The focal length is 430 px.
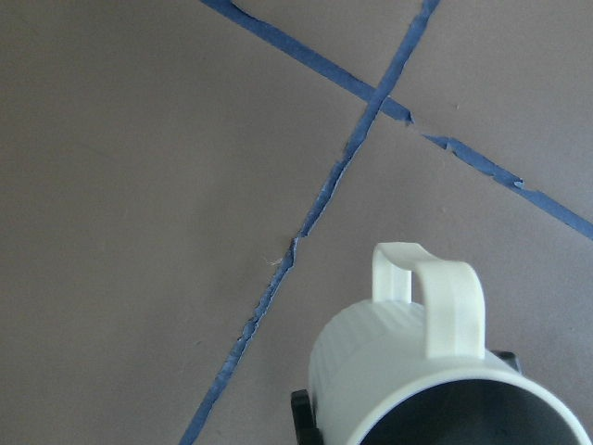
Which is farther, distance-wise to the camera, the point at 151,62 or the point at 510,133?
the point at 510,133

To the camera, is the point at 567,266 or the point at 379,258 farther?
the point at 567,266

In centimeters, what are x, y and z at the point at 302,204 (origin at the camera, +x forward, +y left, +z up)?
(29.1, -0.4, 1.4)

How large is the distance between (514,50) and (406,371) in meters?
0.256

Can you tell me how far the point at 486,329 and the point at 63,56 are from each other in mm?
345

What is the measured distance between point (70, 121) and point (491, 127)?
0.896 feet

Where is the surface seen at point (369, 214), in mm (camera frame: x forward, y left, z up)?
(299, -50, 7)

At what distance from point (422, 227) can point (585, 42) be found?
16.7 centimetres

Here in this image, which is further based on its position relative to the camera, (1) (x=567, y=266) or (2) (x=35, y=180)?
(1) (x=567, y=266)

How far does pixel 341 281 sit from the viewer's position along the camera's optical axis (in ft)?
1.006

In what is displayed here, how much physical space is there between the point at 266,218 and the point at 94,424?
0.191m

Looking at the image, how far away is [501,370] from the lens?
125 mm

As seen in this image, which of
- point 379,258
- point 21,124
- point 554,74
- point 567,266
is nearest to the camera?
point 379,258

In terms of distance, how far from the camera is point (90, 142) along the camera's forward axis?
26.5 cm

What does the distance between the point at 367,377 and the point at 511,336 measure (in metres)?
0.258

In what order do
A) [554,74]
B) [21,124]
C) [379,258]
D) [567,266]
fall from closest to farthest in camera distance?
[379,258] → [21,124] → [554,74] → [567,266]

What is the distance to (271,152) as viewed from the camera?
28.1 centimetres

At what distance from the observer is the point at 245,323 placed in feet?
1.000

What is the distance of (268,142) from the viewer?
0.279 m

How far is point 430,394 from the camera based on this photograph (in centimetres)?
17.8

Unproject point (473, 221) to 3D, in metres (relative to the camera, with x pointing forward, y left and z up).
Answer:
(0.310, -0.127, 0.003)

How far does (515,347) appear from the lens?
340mm

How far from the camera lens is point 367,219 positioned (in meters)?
0.299
